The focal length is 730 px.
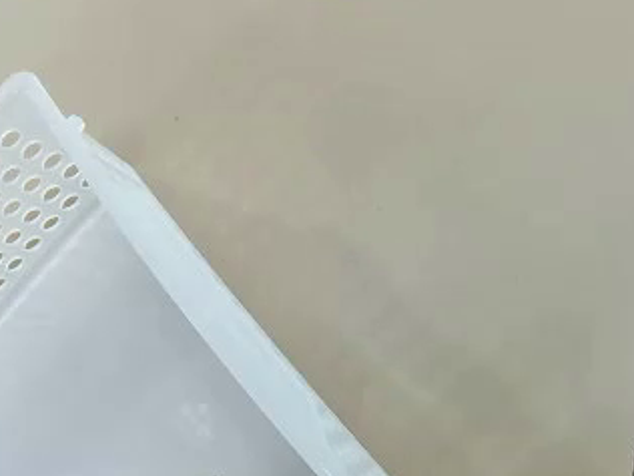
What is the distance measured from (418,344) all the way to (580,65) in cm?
11.5

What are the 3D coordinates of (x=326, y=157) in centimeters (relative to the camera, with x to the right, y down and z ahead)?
(0.3, -2.9, 26.3)

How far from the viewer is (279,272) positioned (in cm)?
26.0

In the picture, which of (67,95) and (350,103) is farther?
(67,95)

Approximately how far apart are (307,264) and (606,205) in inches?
4.18

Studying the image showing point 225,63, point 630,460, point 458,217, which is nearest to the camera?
point 630,460

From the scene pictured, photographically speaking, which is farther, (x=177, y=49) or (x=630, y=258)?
(x=177, y=49)

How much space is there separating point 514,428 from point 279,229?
0.108m

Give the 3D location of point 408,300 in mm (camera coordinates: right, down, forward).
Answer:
(31, 21, 246)

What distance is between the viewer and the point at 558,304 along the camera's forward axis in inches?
9.13

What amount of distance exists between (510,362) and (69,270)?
0.575 ft

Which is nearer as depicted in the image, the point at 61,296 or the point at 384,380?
the point at 384,380

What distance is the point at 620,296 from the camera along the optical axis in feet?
0.743

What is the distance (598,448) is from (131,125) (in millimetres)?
215

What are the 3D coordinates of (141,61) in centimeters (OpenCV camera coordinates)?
(-7.4, -7.3, 29.2)

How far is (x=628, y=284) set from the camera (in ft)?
0.743

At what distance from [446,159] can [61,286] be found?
6.32 inches

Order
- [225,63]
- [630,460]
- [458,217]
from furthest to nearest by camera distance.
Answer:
[225,63] → [458,217] → [630,460]

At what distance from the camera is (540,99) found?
245 millimetres

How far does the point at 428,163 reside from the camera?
25.2 centimetres

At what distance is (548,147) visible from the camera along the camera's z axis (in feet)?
0.792

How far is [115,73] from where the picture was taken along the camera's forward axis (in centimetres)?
29.4

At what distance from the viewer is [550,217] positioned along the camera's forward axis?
0.778 feet
